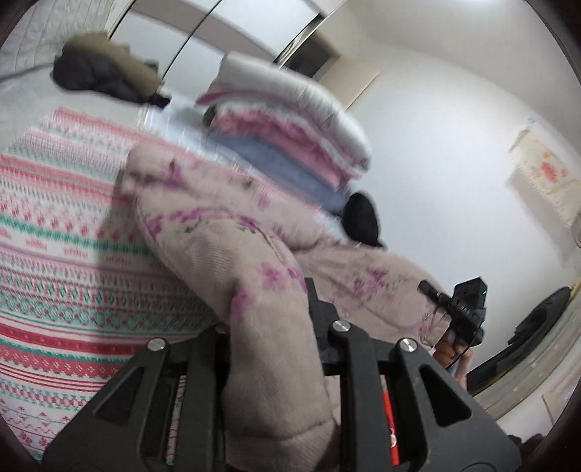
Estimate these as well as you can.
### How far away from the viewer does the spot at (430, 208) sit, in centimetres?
Around 148.9 cm.

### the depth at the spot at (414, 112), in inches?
65.7 in or so.

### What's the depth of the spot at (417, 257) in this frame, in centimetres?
148.4 cm.

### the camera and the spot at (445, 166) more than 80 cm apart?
yep

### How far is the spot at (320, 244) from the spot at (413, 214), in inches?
It's about 62.7 in.

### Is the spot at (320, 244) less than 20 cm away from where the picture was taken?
nope

